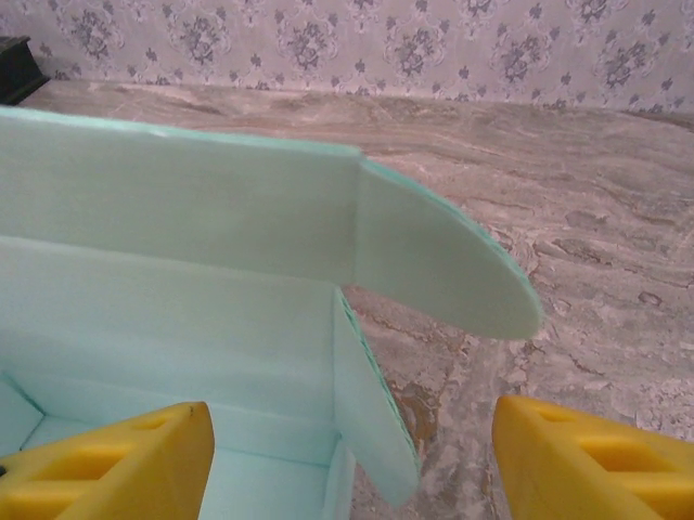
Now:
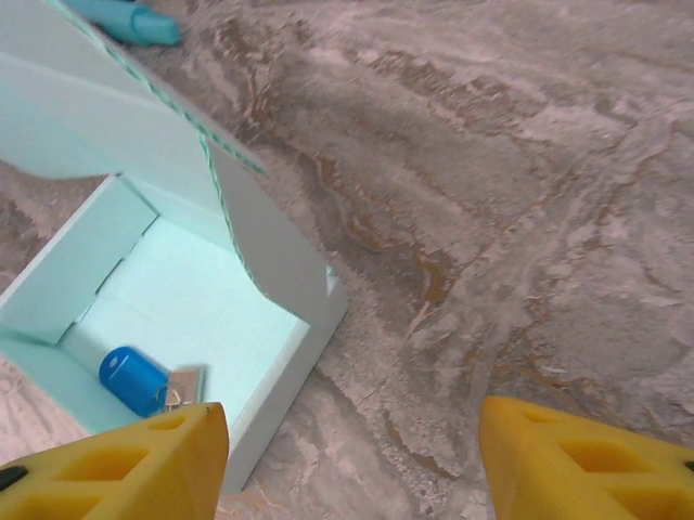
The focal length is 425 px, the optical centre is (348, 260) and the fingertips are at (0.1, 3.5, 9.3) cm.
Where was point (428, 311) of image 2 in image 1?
[426, 449]
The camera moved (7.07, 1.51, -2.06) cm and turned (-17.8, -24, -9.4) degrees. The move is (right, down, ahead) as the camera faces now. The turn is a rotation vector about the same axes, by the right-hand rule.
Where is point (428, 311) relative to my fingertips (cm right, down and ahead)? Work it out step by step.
Match in image 1: (426, 449)
Lens distortion: small
Without the rotation = (426, 449) rotated by (17.8, 24, 9.4) degrees = (594, 348)
Parallax in x = 594 − 428 = 166 px
Pixels from centre = 594 − 348 = 246 px
Depth = (focal length × move right − pixels from centre × move ahead) ÷ parallax = (425 × 7.07 − 246 × (-2.06)) ÷ 166 = (3004.75 − (-506.76)) ÷ 166 = 3511.51 ÷ 166 = 21.2 cm
Right of the camera = (x − centre x) × depth ÷ focal length = (428 − 348) × 21.2 ÷ 425 = 4.0 cm
Down from the camera = (y − centre y) × depth ÷ focal length = (311 − 260) × 21.2 ÷ 425 = 2.5 cm
From the fingertips = (right, down, depth) − fingertips = (4.0, 2.5, 21.2) − (0.1, 3.5, 9.3) = (3.9, -1.0, 11.9) cm
Between the fingers? no
